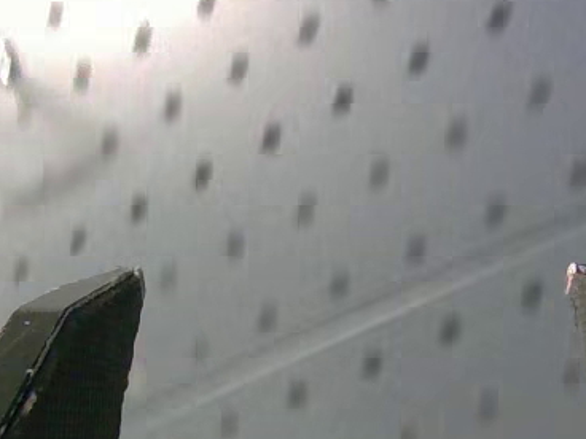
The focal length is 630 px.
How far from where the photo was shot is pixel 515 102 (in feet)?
0.593

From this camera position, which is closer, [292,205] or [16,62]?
[292,205]

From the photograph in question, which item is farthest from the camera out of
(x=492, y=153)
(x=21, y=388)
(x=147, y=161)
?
(x=147, y=161)

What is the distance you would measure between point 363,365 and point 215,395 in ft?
0.165

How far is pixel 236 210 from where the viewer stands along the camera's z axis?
20.3 cm

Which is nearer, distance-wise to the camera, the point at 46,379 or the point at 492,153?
the point at 46,379

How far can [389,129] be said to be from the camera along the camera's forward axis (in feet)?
0.626

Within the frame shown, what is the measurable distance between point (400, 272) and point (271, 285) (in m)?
0.041

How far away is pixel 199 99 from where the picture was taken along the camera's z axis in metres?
0.209

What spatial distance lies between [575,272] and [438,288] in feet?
0.271

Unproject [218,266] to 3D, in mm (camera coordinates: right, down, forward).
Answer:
(-24, 15, 204)

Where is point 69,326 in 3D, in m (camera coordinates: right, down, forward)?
(-0.027, 0.013, 0.076)

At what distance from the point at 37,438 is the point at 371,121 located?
0.147 metres

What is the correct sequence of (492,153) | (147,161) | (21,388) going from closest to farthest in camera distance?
(21,388)
(492,153)
(147,161)

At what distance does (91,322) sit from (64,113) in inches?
6.37

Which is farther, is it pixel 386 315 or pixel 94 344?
pixel 386 315

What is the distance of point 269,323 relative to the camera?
198mm

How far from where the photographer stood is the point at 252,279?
0.201 meters

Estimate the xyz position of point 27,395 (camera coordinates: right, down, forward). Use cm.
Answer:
(-2.8, 1.9, 6.5)

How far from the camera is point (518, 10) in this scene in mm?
182

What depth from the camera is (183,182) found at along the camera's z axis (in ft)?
0.686

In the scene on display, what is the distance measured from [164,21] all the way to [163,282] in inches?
3.50

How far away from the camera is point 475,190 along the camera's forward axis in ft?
0.600
